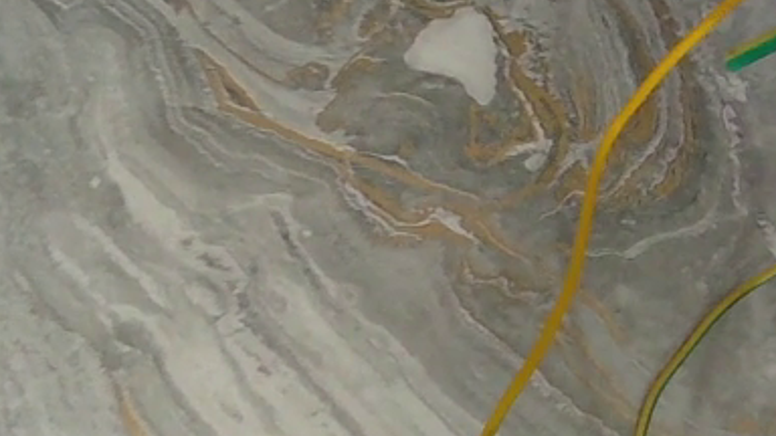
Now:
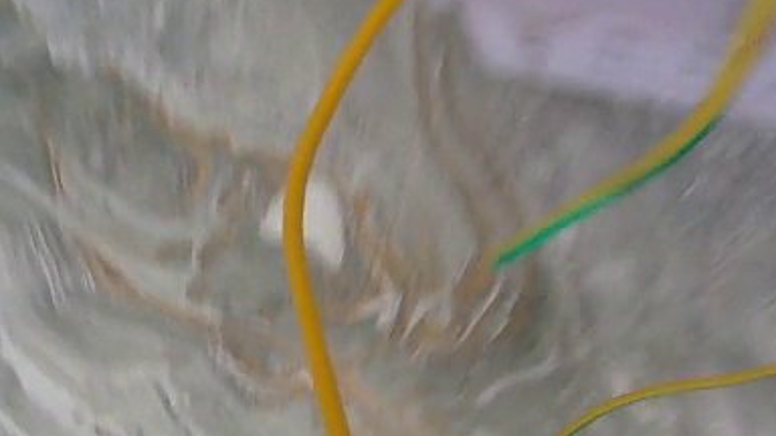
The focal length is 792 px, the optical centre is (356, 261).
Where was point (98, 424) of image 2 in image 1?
[207, 252]
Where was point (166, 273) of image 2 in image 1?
[297, 99]
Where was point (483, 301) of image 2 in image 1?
[641, 153]
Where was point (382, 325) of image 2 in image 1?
[529, 171]
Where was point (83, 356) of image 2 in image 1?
[198, 180]
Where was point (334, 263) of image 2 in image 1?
[482, 102]
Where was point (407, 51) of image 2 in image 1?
out of view
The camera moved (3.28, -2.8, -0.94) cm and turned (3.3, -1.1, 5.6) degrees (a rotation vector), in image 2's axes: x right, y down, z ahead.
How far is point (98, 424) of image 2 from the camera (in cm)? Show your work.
Match in image 1: (207, 252)
Lens distortion: small
Without the rotation = (207, 252) rotated by (-3.3, 1.1, -5.6) degrees = (225, 311)
Parallax in x = 225 − 98 = 127 px
Pixels from centre = 225 − 356 = -131 px
Depth = (focal length × move right − pixels from centre × move ahead) / parallax = (792 × 3.28 − (-131) × (-0.94)) / 127 = (2597.76 − 123.14) / 127 = 2474.62 / 127 = 19.5 cm
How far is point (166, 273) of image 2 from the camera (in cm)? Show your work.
Match in image 1: (297, 99)
Lens distortion: small
Without the rotation = (297, 99) rotated by (-3.3, 1.1, -5.6) degrees = (300, 152)
Parallax in x = 300 − 166 = 134 px
Pixels from centre = 300 − 356 = -56 px
Depth = (focal length × move right − pixels from centre × move ahead) / parallax = (792 × 3.28 − (-56) × (-0.94)) / 134 = (2597.76 − 52.64) / 134 = 2545.12 / 134 = 19.0 cm
